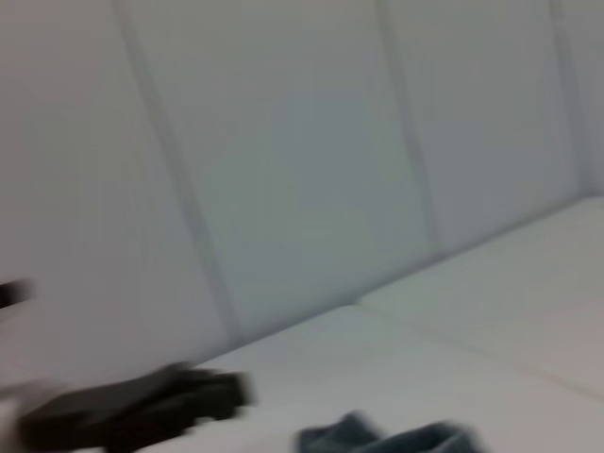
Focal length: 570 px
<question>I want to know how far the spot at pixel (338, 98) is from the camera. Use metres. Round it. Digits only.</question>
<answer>0.85</answer>
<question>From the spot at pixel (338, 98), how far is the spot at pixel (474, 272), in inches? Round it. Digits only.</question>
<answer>13</answer>
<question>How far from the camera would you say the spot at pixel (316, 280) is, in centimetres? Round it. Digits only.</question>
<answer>88</answer>
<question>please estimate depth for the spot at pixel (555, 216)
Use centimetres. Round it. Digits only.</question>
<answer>106</answer>
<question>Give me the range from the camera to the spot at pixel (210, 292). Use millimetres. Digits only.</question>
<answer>809</answer>
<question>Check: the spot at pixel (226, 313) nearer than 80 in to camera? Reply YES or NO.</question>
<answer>YES</answer>
